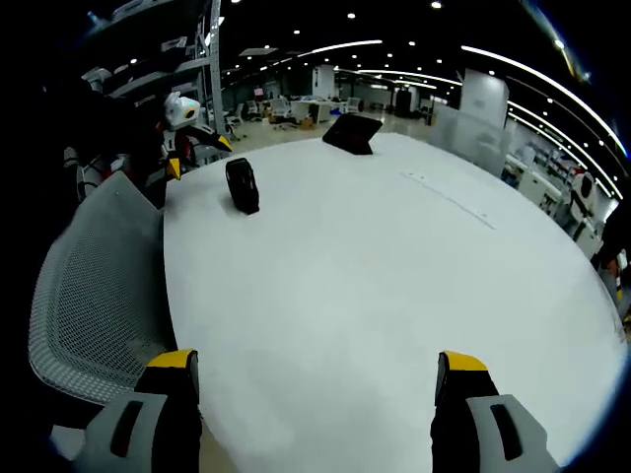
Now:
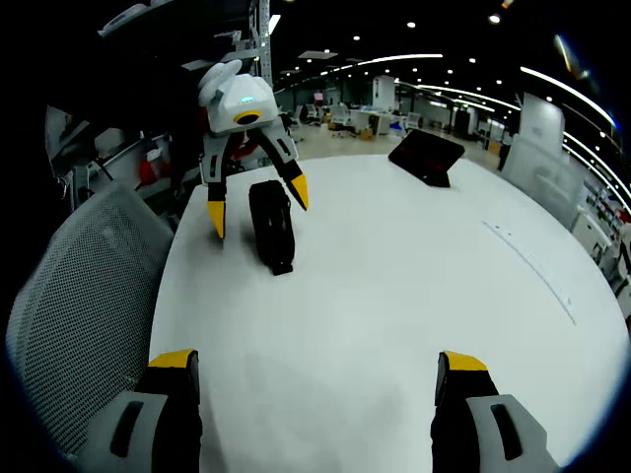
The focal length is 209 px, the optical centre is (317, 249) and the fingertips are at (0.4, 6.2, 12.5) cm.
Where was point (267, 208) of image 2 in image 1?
[240, 173]
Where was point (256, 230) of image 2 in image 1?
[232, 190]
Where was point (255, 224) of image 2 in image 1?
[231, 186]
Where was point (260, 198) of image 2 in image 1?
[234, 168]
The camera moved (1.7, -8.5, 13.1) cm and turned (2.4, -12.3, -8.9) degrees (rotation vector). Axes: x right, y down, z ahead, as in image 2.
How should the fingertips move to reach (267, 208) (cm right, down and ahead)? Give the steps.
Match in image 1: (240, 173)
Lens distortion: too large to triangulate
Depth by eye: about 23.5 cm
Right of the camera: about -5.8 cm
Down from the camera: about -4.8 cm
From the fingertips = (right, down, depth) - fingertips = (-5.8, -4.8, 23.5) - (0.4, 6.2, 12.5) = (-6.2, -11.0, 11.0) cm
Between the fingers? no
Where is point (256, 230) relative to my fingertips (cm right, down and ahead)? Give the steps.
Match in image 1: (232, 190)
Lens distortion: too large to triangulate
Depth by eye: about 24.7 cm
Right of the camera: about -7.4 cm
Down from the camera: about -2.4 cm
From the fingertips = (right, down, depth) - fingertips = (-7.4, -2.4, 24.7) - (0.4, 6.2, 12.5) = (-7.8, -8.6, 12.2) cm
Between the fingers? no
